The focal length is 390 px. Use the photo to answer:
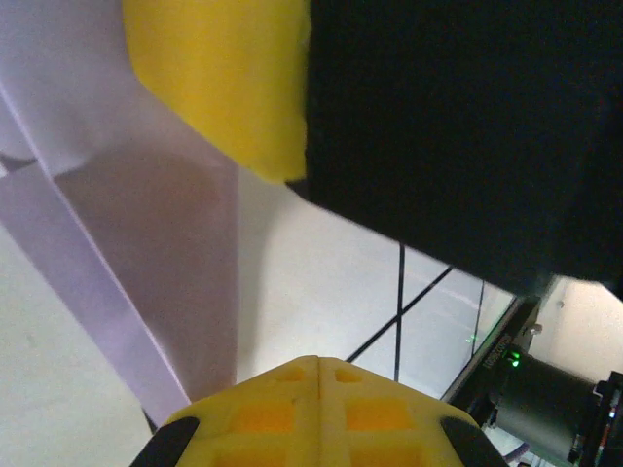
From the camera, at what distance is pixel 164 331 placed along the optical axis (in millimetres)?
81

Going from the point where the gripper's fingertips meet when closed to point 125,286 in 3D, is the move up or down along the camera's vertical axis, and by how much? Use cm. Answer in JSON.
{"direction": "up", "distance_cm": 2.5}

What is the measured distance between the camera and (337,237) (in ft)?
0.381

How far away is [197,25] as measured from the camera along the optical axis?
0.147 feet

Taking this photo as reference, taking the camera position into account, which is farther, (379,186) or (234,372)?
(234,372)

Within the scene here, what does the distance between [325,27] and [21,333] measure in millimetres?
64

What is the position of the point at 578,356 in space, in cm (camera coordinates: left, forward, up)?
(-40.9, 58.0, -18.4)

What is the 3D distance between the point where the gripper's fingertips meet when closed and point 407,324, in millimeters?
89

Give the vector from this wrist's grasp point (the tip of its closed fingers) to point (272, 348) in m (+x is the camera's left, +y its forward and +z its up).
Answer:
(0.012, 0.014, 0.002)

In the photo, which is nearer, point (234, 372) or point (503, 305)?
point (234, 372)

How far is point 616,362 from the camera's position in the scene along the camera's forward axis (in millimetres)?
543

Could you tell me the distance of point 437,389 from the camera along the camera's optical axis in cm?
23.4

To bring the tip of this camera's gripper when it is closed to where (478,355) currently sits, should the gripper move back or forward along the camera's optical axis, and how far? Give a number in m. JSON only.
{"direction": "forward", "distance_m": 0.189}

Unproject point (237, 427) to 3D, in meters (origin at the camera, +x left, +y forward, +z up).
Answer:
(0.013, 0.067, -0.033)

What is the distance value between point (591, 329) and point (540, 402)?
372 mm

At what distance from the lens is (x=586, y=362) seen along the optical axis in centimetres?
57.4

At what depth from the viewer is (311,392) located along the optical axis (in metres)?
0.073

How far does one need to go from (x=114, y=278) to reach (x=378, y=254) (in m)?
0.090

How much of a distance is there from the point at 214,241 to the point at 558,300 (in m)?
0.571

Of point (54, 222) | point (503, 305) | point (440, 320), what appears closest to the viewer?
point (54, 222)

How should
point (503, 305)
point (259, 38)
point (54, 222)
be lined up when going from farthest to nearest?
point (503, 305) → point (54, 222) → point (259, 38)

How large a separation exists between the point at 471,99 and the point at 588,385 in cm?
32.1

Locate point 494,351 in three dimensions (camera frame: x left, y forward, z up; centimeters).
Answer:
(-14.3, 29.7, -9.0)

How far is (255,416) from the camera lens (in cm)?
7.3

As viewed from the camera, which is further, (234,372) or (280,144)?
(234,372)

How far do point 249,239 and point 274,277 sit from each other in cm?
1.5

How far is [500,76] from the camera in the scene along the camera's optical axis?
0.036 meters
